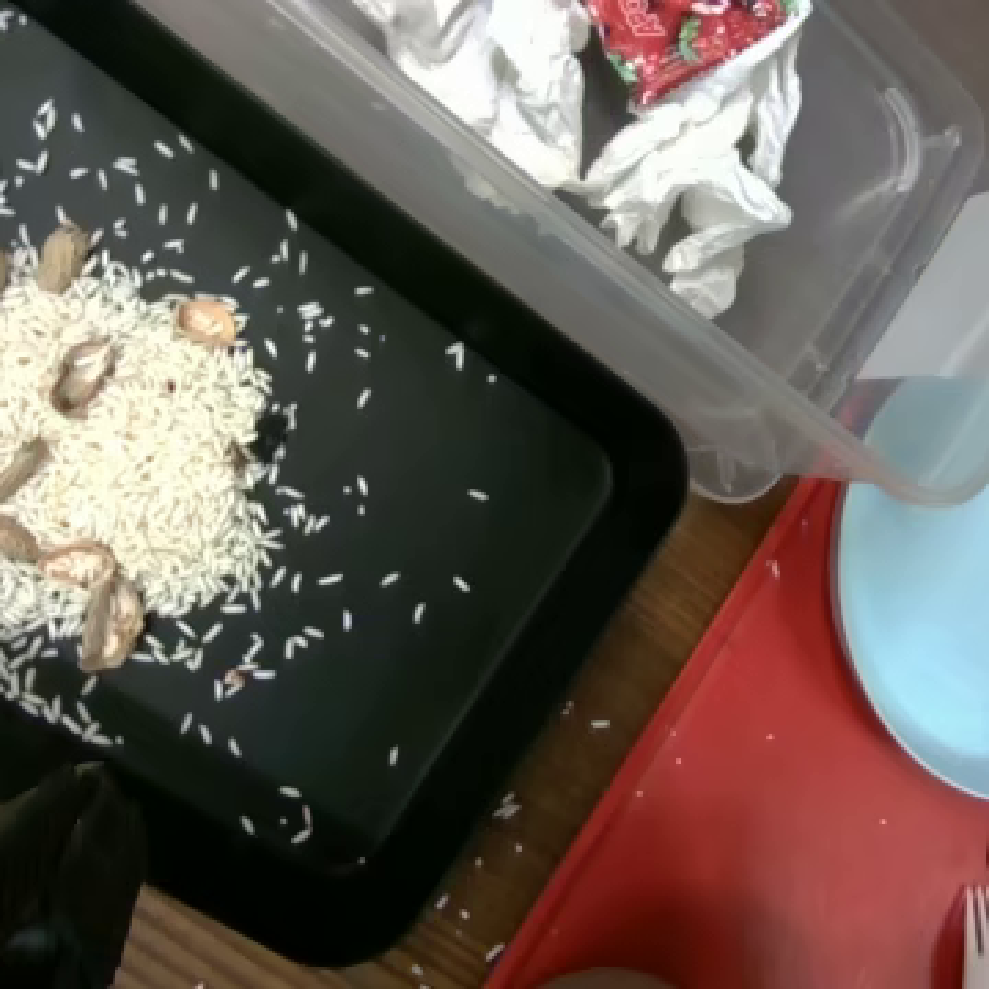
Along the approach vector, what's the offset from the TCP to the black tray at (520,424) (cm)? 20.7 cm in the pointing direction.
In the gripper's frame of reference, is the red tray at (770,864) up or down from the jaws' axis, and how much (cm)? The up/down offset of the red tray at (770,864) from the tool axis, in the gripper's frame, is 19.2 cm down.
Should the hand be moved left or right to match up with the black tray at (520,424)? Left, that's it.
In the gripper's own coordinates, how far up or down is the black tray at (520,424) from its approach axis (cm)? In the gripper's own frame, the vertical correction needed to align with the black tray at (520,424) is 3.7 cm down.
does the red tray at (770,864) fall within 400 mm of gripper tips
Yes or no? yes
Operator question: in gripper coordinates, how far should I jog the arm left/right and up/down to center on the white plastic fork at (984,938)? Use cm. The gripper should go 16.4 cm to the right and 23.6 cm down.
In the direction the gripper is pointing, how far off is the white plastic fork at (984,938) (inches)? About 6.5 in, forward only.
